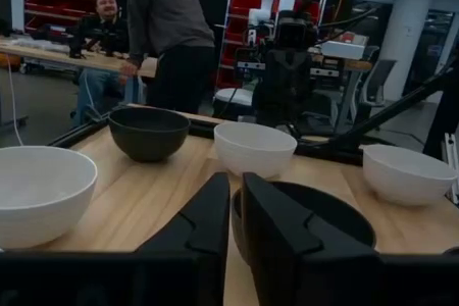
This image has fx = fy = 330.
Relative to the gripper, the light worktable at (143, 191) is on the left.
Measured against the light worktable, the white bowl at (16, 190) falls to the left in the image.
